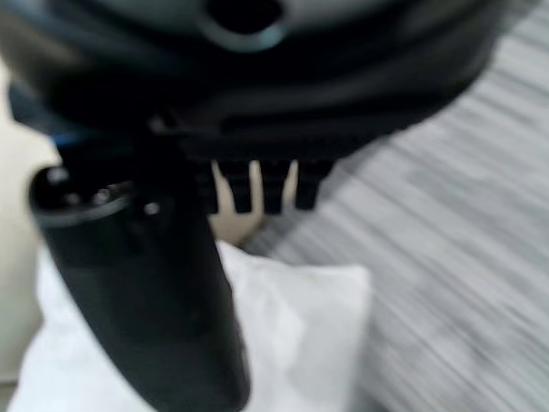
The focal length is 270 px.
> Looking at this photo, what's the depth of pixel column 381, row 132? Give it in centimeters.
Around 6.5 cm
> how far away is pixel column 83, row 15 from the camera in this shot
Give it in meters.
Around 0.041 m
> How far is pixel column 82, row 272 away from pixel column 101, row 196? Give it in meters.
Around 0.018 m
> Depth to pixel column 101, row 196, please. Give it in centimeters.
Around 6.4 cm
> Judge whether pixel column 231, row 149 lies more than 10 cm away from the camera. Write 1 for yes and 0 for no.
0
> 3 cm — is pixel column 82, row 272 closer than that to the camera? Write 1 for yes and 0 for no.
0
